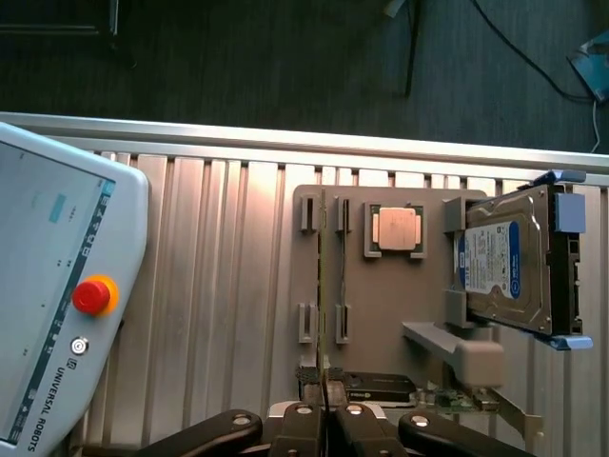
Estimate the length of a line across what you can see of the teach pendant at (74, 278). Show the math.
Physical span ≈ 26.2 cm
Endpoints: (74, 148), (74, 425)
Span in pixels = 425 - 148 = 277 px
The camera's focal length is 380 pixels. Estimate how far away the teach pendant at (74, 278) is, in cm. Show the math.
Distance = focal length * physical span / span in pixels = 380 * 26.2 / 277 = 35.9 cm
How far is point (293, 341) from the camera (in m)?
0.39
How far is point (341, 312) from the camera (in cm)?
36.9
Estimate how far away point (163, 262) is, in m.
0.39
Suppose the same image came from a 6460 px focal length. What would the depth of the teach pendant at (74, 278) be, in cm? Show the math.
Distance = focal length * physical span / span in pixels = 6460 * 26.2 / 277 = 611.0 cm
